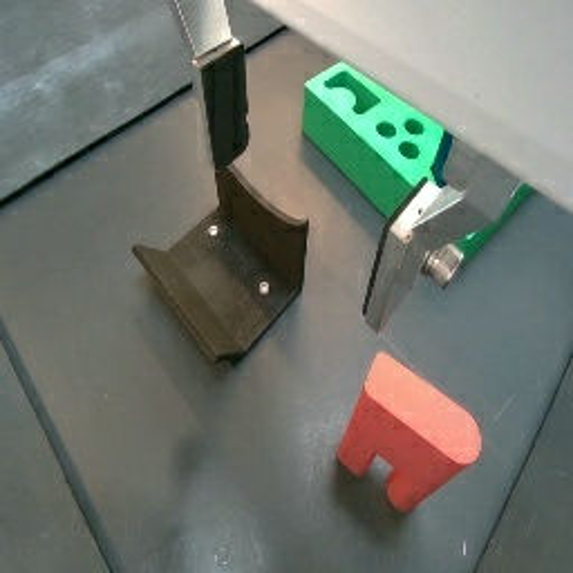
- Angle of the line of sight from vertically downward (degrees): 35
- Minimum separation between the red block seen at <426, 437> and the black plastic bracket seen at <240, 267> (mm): 95
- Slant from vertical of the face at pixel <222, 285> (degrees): 90
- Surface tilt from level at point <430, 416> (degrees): 1
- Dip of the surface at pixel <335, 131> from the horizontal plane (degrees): 90
